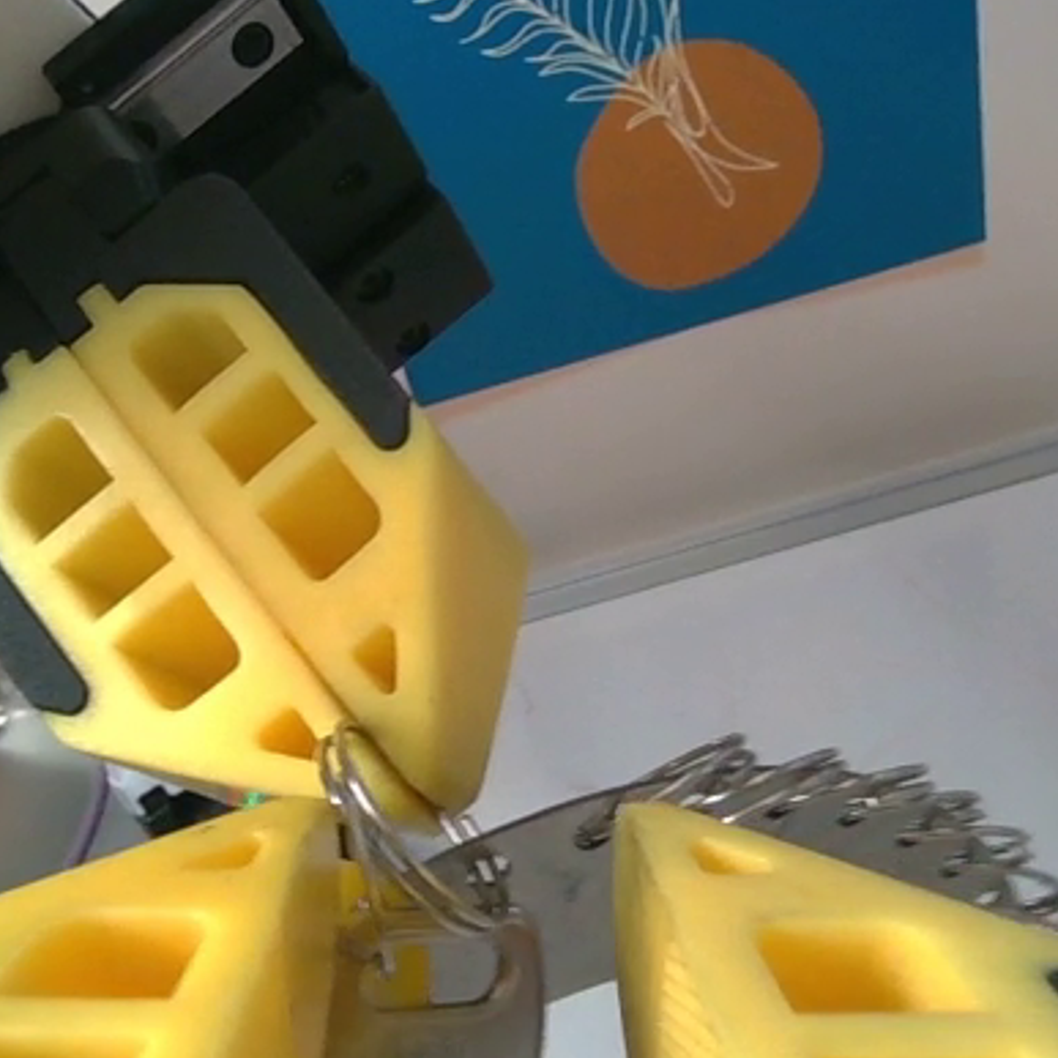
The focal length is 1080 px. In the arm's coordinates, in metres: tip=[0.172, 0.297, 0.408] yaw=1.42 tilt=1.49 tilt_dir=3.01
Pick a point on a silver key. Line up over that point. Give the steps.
Silver key: at (444, 1026)
Going straight down, the gripper lands at: (505, 922)
Error right in the picture ≈ -0.007 m
Error up in the picture ≈ -0.008 m
Picture right, in the arm's axes = (cos(yaw), sin(yaw)) = (cos(1.42), sin(1.42)) = (0.150, 0.989)
Picture up, in the arm's axes = (-sin(yaw), cos(yaw)) = (-0.989, 0.150)
Move = error right × picture right + error up × picture up = -0.007 × (0.150, 0.989) + (-0.008) × (-0.989, 0.150) = (0.007, -0.008) m
Goal = tip + move = (0.172, 0.297) + (0.007, -0.008) = (0.179, 0.289) m
Distance to move = √(0.007² + (-0.008)²) = 0.011 m
Lined up before moving (within 0.02 m)? 0.011 < 0.02, so yes
